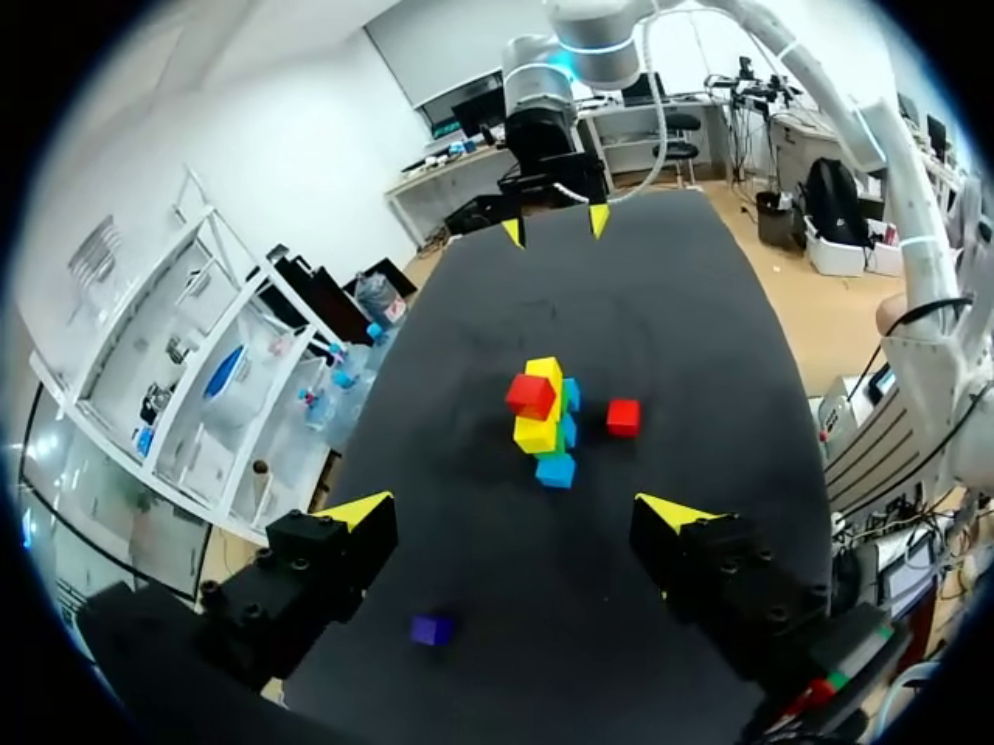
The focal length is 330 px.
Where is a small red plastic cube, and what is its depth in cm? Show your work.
Position in the image: (530, 399)
Edge pixels: (509, 390), (554, 403)
Size in the image = √((554 − 509)² + (403 − 390)²) = 47 px
Actual size ≈ 4.1 cm
Depth = focal length × actual size / size in the image = 330 × 4.1 / 47 = 28.8 cm
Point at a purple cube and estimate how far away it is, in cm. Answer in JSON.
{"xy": [429, 629], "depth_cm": 25.5}
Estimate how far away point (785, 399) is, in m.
0.28
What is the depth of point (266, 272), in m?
1.19
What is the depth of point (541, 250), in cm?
64.9
